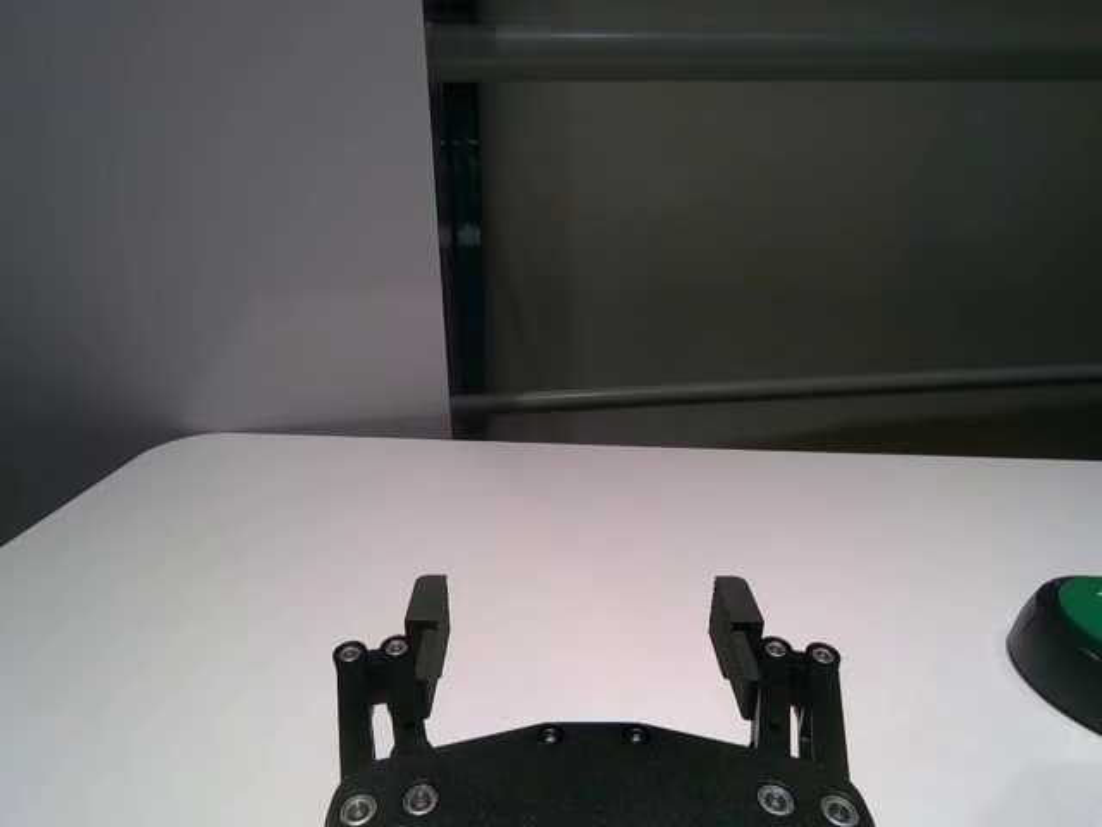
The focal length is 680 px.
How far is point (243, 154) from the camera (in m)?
0.50
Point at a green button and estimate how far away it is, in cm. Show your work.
Pixel: (1066, 629)
Edges: (1053, 579), (1053, 707)
Apparent size = 707 − 579 = 128 px
Physical size ≈ 6.0 cm
Depth = focal length × physical size / apparent size = 680 × 6.0 / 128 = 31.9 cm
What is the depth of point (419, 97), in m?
0.49
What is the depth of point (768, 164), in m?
0.87
